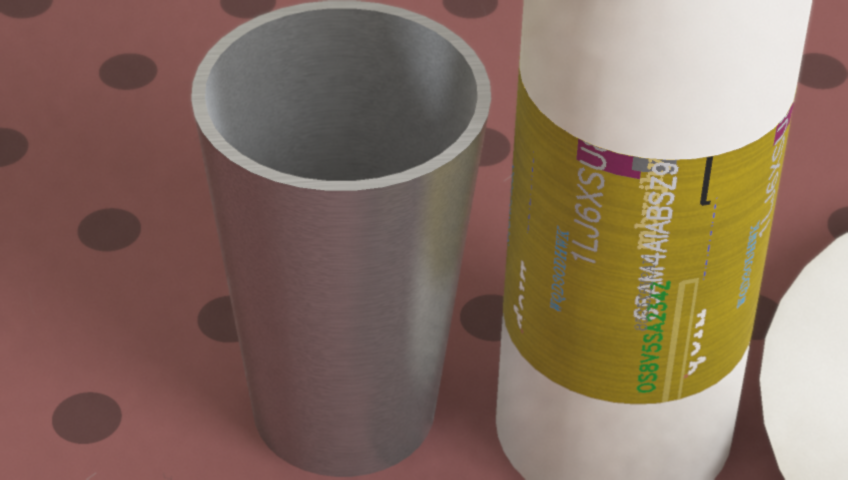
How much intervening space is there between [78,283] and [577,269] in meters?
0.165

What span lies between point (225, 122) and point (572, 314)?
9.1cm

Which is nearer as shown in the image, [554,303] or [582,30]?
[582,30]

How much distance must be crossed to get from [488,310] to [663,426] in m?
0.085

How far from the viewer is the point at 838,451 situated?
514mm

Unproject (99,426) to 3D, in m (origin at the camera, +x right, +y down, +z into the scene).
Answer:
(-0.082, 0.047, 0.532)

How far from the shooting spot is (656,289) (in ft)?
1.515

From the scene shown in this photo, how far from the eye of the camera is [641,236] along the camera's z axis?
0.451 m

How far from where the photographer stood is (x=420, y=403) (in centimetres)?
51.4

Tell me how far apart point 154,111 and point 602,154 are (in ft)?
0.715

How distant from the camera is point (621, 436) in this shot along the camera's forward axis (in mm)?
495

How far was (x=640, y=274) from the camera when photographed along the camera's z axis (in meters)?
0.459

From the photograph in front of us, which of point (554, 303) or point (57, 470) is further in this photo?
point (57, 470)

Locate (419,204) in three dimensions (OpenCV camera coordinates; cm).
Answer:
(-0.1, -0.8, 45.4)

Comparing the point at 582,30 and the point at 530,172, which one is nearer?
the point at 582,30

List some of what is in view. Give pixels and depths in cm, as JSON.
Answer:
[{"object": "cup", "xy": [342, 249], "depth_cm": 45.7}]

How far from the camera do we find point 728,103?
428 mm

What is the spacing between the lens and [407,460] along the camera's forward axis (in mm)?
526
